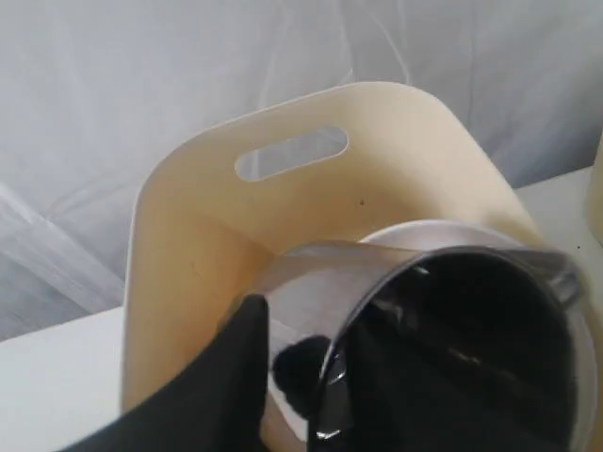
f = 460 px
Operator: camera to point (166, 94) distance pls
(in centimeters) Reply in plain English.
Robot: The range from the camera to point (166, 94) is 33.7 centimeters.
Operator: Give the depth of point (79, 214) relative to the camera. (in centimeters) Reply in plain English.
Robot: The camera sees point (79, 214) at a depth of 40.8 centimeters.
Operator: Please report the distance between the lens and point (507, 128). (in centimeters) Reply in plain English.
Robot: Point (507, 128) has a depth from the camera of 43.0 centimeters.
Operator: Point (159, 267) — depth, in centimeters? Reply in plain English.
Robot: The camera sees point (159, 267) at a depth of 25.2 centimeters.
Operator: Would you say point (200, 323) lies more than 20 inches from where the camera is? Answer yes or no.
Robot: no
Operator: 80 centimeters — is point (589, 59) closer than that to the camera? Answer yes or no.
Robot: yes
